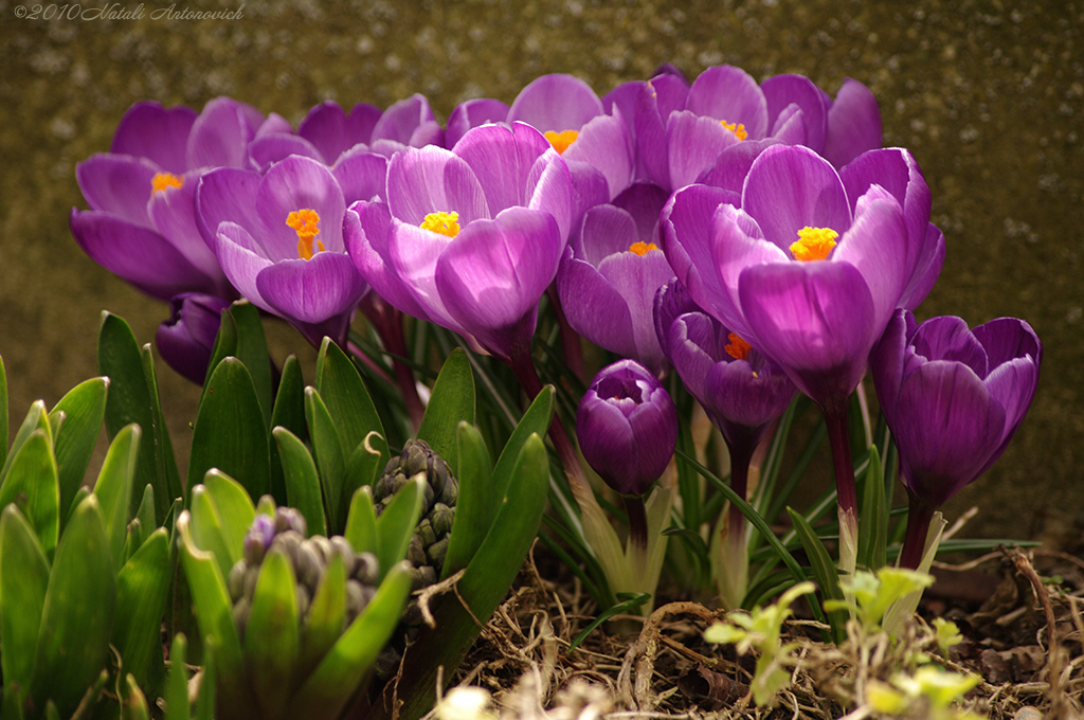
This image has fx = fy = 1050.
[request] So how long's the purple crocus flower at (739, 124)?
[reply] approximately 0.058 meters
[request] What's the depth to the purple crocus flower at (739, 124)?
[reply] approximately 0.253 meters
[request] How wide is the crocus stem at (844, 489) from the gripper's point of view?
[reply] approximately 0.003 meters
[request] Please report the distance between the lens and the crocus stem at (844, 489).
[reply] approximately 0.204 meters
[request] How far is the green leaf at (137, 408) from the pointed green leaf at (212, 609)?
[reply] approximately 0.095 meters
